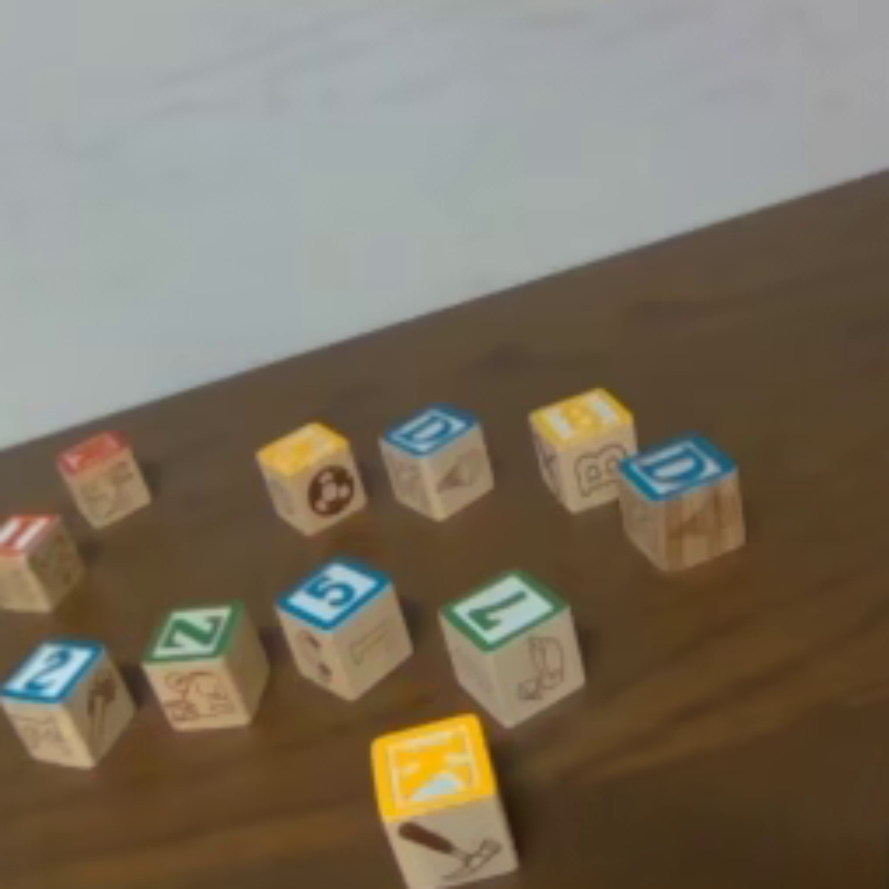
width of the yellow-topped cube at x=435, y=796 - 0.03 m
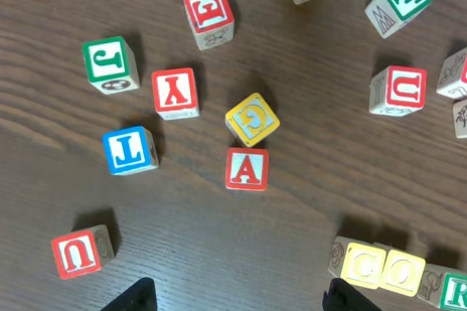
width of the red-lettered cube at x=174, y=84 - 0.03 m
